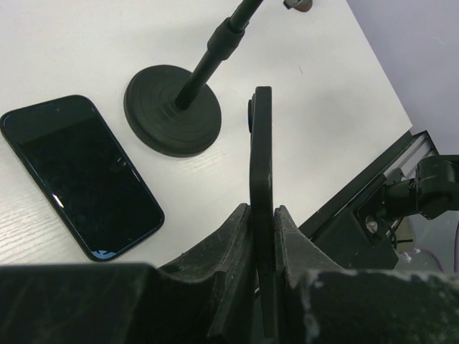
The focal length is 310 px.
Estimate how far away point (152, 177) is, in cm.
32.7
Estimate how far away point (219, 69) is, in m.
0.429
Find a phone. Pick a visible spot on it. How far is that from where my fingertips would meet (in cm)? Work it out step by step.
Where the fingertips would meet: at (265, 210), depth ≈ 14.9 cm
Phone: at (61, 139), depth ≈ 27.6 cm
Forward = object depth - fingertip depth = 27.6 - 14.9 = 12.7 cm
Right of the fingertips ≈ -18.7 cm
Down from the fingertips ≈ -4.9 cm
Total distance = sqrt(forward^2 + right^2 + down^2) = sqrt(12.7^2 + (-18.7)^2 + (-4.9)^2) = 23.1 cm
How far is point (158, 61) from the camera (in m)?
0.373
